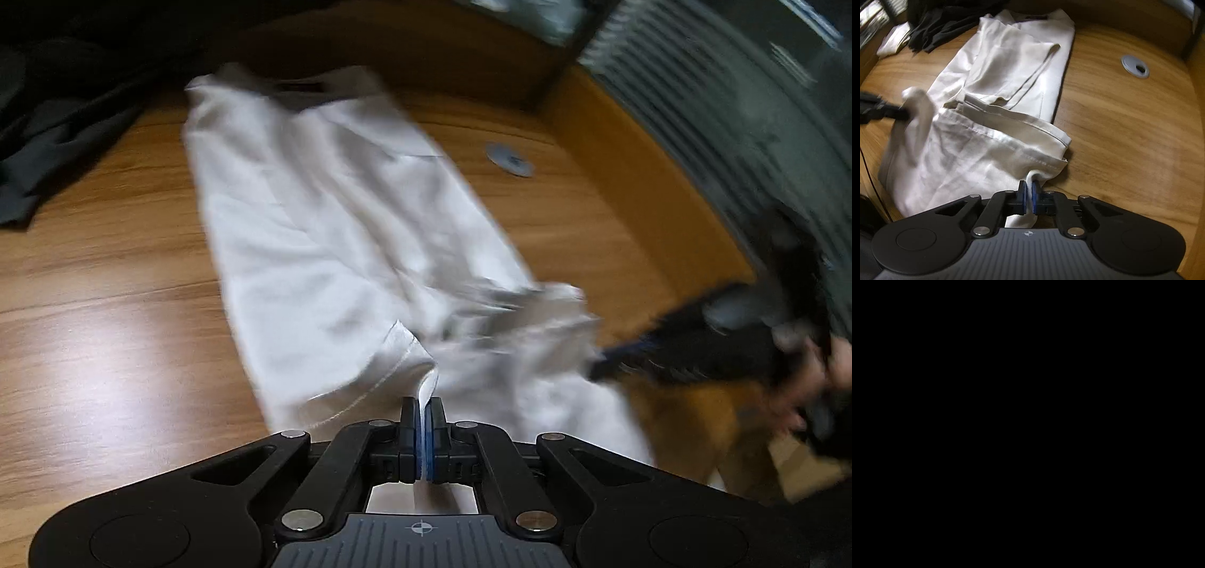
[request] Report the depth value at the wooden tabletop at x=1129, y=120. (in metres) Answer in a sentence.
[reply] I'd say 0.204 m.
[request] camera distance: the pale garment at x=1011, y=71 less than point x=1044, y=25? True or false?
[reply] true
[request] How far away does point x=1135, y=130 sit from the point where this was shot? (in metres) Tell me briefly.
[reply] Maybe 0.198 m.
[request] In this picture, how far from the camera is point x=1029, y=167? (in metres) Tell me briefly.
[reply] Roughly 0.145 m from the viewpoint.
